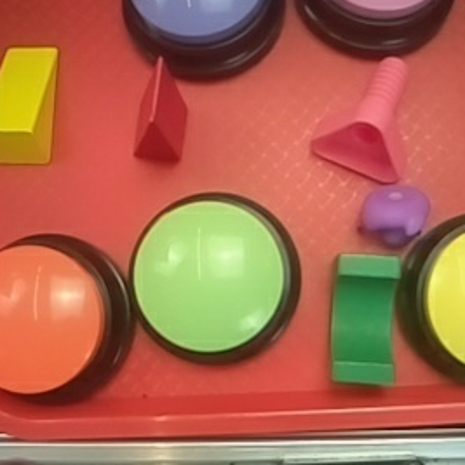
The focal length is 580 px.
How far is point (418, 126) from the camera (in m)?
0.304
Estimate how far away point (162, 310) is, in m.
0.269
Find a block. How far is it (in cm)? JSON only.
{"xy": [16, 126], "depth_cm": 28.5}
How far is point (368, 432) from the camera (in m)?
0.291
